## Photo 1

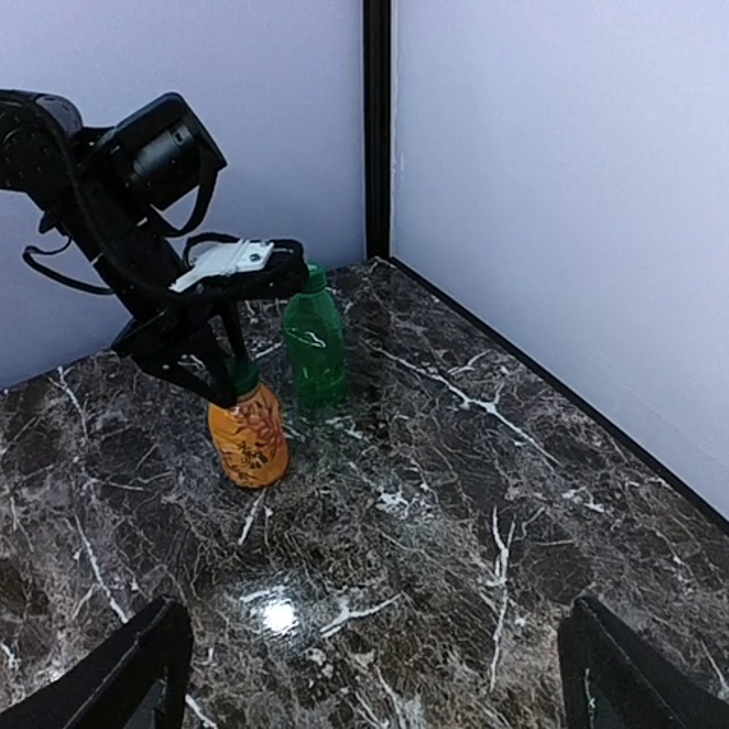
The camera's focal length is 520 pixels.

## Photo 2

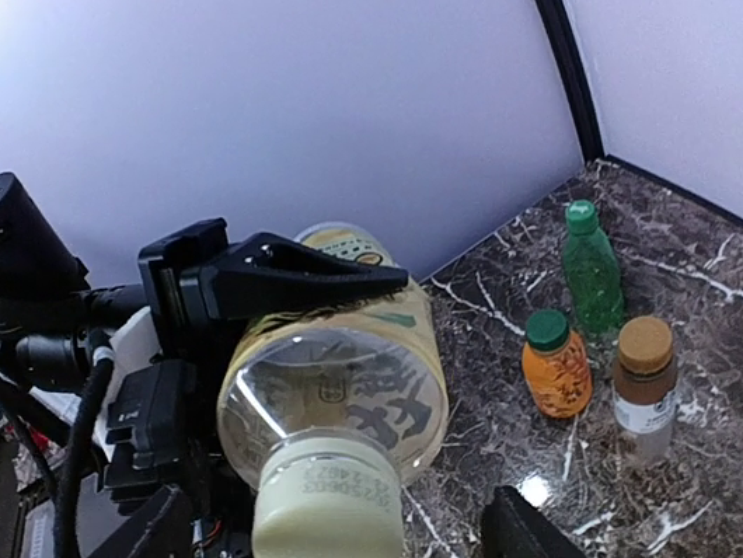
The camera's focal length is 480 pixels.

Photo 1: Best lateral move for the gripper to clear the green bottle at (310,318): right.
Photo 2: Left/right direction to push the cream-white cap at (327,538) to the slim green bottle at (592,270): right.
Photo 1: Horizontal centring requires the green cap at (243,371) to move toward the right.
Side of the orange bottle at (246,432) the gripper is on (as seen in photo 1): right
